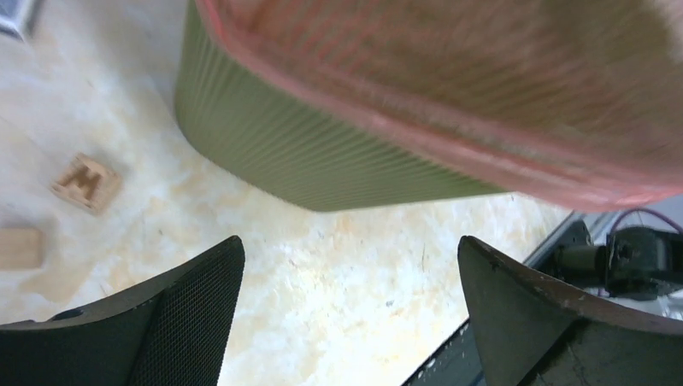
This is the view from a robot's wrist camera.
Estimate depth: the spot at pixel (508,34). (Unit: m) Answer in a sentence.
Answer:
From the look of it, the spot at pixel (508,34) is 0.097 m from the camera.
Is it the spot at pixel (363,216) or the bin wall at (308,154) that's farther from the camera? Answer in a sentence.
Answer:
As for the spot at pixel (363,216) and the bin wall at (308,154), the farther away is the spot at pixel (363,216).
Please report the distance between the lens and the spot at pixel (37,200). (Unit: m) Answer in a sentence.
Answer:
The z-distance from the camera to the spot at pixel (37,200) is 0.255 m.
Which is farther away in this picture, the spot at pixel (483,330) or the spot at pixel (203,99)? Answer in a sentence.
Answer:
Between the spot at pixel (483,330) and the spot at pixel (203,99), the more distant from the lens is the spot at pixel (203,99).
